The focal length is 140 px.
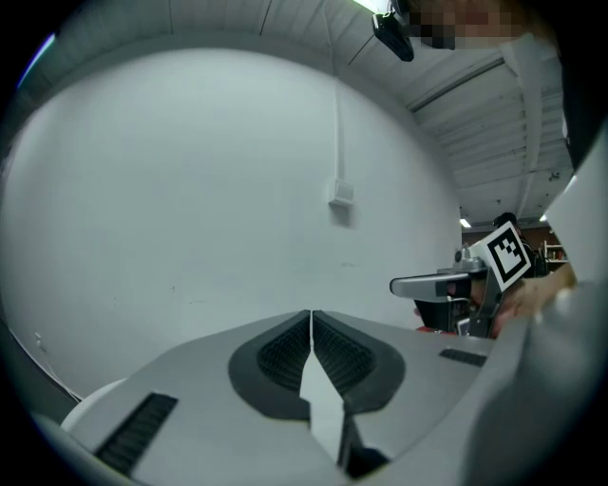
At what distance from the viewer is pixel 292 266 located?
0.453 m

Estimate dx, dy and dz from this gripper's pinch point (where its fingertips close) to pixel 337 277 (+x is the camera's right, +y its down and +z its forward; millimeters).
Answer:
(109, 80, 406)

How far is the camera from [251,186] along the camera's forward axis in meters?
0.415

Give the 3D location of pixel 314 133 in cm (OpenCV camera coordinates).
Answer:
(3.6, -44.8, 50.9)

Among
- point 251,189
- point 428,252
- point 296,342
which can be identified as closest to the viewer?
point 296,342

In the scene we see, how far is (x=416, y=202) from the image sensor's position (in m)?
0.780

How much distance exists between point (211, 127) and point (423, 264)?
50.46 inches

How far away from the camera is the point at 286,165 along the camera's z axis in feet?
1.509

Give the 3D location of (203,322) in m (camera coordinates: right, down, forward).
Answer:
(-0.301, 0.238, 0.338)

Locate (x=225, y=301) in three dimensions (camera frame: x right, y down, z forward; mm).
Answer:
(-235, 175, 371)

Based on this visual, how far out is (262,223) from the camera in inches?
16.72

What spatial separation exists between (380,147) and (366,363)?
93.8cm

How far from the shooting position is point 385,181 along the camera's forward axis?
658 millimetres

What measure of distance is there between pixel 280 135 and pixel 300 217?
32.3cm

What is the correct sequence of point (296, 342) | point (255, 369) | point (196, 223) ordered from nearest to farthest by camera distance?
point (255, 369)
point (296, 342)
point (196, 223)

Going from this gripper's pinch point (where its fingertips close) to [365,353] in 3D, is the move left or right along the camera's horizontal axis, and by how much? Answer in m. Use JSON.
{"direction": "right", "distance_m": 0.020}

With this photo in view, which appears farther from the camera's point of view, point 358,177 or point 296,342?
point 358,177

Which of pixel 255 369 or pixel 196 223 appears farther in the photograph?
pixel 196 223

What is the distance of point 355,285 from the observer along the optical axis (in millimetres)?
547

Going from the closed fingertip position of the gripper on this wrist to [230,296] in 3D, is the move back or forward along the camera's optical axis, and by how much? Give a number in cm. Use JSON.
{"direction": "forward", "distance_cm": 26.8}

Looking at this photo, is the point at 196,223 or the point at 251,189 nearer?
the point at 196,223

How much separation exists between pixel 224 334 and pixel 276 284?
1.231 ft

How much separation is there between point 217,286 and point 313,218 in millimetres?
370

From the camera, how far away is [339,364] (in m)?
0.072

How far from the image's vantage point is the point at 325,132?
0.529 metres

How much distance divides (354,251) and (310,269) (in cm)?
20.3

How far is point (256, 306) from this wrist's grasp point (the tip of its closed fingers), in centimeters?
36.4
